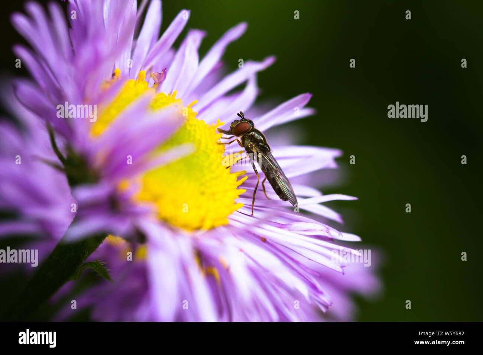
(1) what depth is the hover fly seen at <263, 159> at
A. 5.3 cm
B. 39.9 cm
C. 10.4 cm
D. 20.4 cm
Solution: A
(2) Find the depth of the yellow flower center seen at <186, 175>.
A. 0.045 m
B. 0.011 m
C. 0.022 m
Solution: A
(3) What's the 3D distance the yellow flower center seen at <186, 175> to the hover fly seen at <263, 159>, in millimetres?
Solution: 10 mm
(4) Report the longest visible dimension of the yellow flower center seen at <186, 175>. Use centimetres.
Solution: 1.3 cm
